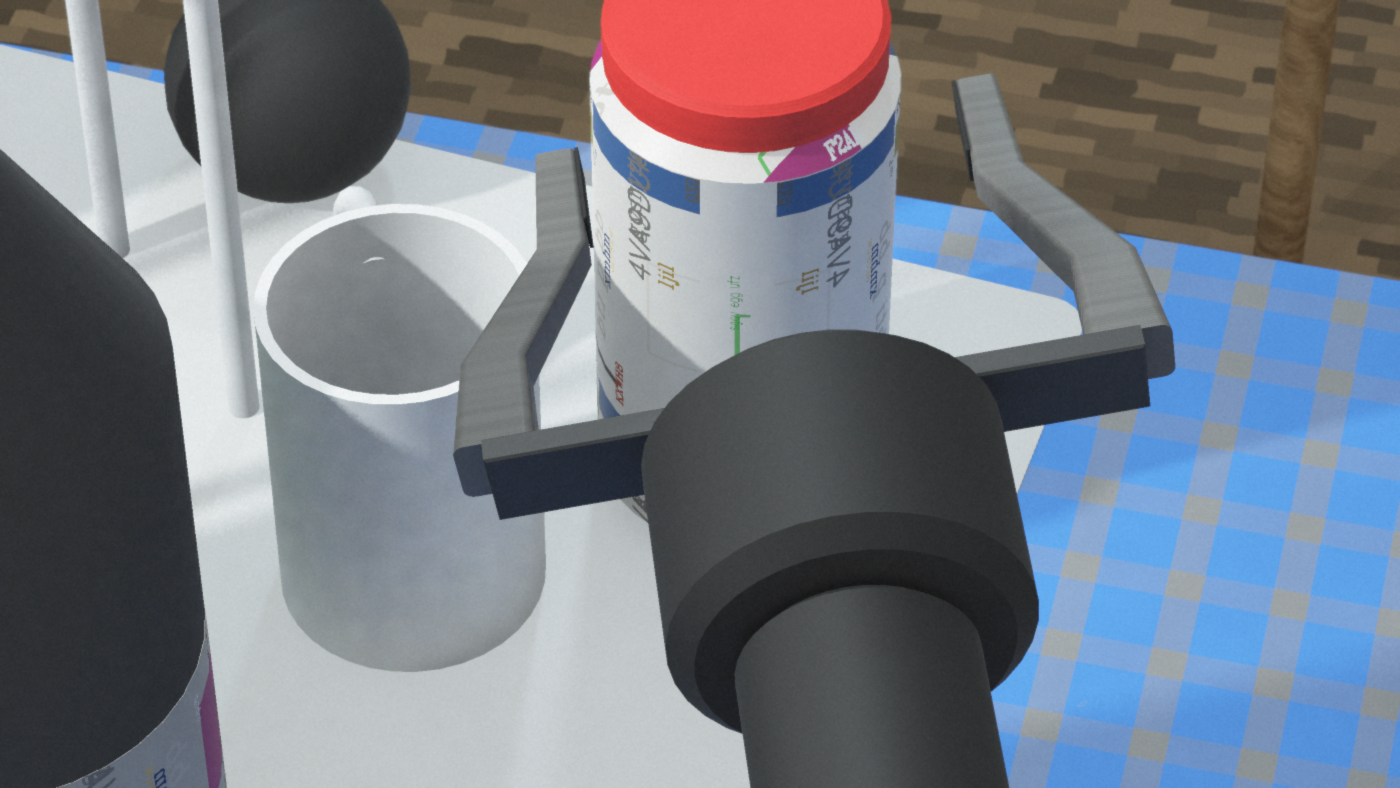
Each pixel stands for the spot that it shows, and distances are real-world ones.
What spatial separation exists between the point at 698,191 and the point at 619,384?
8.4 cm

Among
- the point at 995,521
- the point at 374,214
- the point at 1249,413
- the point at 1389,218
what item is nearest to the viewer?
the point at 995,521

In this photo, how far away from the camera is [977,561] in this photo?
0.81 meters

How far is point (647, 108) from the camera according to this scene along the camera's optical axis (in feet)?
3.36

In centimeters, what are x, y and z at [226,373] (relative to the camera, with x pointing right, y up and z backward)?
(-12.3, 0.5, -114.7)

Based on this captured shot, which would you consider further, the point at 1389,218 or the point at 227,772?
the point at 1389,218

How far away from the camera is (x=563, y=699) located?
1.09 meters

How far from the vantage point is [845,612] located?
31.70 inches

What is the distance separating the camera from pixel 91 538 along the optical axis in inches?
32.84

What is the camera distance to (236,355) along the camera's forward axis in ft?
3.74

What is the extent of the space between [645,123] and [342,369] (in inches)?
4.79

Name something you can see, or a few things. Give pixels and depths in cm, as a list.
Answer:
- ball (300, 93): 116.6 cm

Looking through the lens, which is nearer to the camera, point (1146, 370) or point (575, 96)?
point (1146, 370)

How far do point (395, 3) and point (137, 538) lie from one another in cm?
182.6

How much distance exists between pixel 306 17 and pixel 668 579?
0.38 meters

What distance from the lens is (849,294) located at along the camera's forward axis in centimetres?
106.6

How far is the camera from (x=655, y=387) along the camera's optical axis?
108.5cm

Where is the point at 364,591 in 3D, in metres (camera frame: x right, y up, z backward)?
(-0.082, -0.048, -1.077)
